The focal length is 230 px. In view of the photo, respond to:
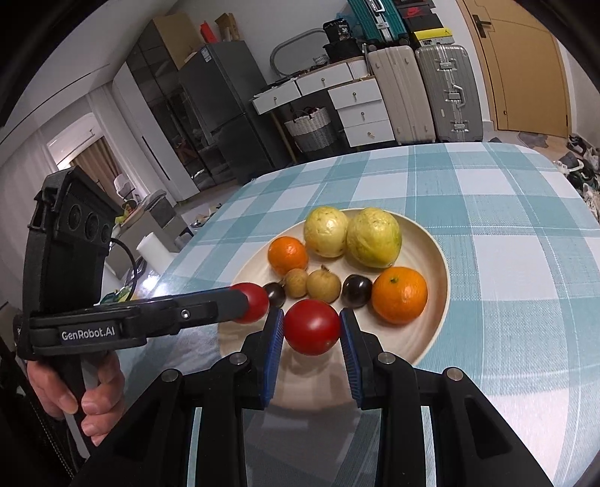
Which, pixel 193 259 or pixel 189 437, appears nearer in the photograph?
pixel 189 437

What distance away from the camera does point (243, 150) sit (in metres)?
1.859

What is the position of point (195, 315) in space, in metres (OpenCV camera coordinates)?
(-0.067, 0.033, 0.119)

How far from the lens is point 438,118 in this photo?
3.616 ft

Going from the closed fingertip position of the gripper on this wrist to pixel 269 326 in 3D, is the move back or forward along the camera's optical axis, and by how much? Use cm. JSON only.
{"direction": "back", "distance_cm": 2.7}

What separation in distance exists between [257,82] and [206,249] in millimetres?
2007

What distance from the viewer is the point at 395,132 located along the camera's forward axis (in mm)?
1320

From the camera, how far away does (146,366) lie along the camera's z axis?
0.733ft

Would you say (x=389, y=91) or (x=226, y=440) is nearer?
(x=226, y=440)

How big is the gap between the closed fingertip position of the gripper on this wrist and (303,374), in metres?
0.054

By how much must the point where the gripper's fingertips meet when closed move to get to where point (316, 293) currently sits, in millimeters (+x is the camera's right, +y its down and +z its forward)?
(3, -9, 55)

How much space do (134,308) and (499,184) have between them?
0.369 m

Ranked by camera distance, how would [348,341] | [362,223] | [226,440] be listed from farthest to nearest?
1. [362,223]
2. [348,341]
3. [226,440]

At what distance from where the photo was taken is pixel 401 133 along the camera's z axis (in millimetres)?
1304

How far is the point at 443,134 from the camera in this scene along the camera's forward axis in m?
1.159

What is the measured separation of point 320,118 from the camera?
147.6cm

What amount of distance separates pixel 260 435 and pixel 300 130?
1.783 metres

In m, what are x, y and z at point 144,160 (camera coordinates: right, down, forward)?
(-2.367, -1.416, 2.422)

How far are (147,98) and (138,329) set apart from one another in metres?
3.098

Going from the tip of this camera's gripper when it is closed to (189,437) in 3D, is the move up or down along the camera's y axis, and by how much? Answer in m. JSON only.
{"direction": "down", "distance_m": 0.024}

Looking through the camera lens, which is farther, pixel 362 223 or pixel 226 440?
pixel 362 223

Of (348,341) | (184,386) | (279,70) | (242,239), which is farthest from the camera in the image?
(279,70)

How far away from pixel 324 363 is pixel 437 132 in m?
1.605

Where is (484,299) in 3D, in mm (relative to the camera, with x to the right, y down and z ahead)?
(132, 31, 136)

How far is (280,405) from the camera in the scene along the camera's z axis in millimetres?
118

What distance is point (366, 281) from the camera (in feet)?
0.545

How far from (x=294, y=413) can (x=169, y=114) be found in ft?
9.458
